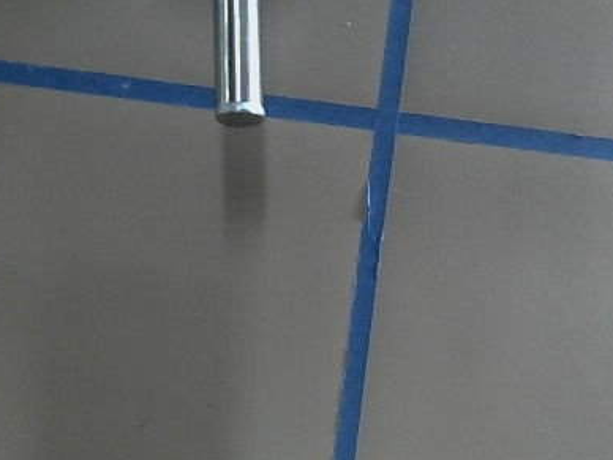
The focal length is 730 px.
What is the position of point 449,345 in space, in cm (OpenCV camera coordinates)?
(6.5, 5.2, 32.4)

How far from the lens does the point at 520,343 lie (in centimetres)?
32.3

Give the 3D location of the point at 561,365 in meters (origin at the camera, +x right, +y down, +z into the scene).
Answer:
(0.116, 0.062, 0.322)

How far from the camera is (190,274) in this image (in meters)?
0.330

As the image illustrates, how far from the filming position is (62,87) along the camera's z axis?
0.337 meters

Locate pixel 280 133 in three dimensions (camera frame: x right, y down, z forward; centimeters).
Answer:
(-1.1, -4.3, 33.3)

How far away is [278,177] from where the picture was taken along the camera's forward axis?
332 mm

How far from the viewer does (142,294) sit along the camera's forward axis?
330mm

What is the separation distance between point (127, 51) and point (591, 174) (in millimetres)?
215

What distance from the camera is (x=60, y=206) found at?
0.334m

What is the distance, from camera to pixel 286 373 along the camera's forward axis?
0.326 meters

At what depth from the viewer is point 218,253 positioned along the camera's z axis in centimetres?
33.0

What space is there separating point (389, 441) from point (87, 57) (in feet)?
0.714

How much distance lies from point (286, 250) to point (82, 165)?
97 millimetres

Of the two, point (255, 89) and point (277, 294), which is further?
point (277, 294)

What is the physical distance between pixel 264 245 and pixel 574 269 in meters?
0.141

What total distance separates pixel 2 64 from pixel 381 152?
17.2 cm

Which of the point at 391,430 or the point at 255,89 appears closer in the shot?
the point at 255,89

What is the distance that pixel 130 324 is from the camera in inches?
12.98

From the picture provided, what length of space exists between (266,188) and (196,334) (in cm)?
7.2
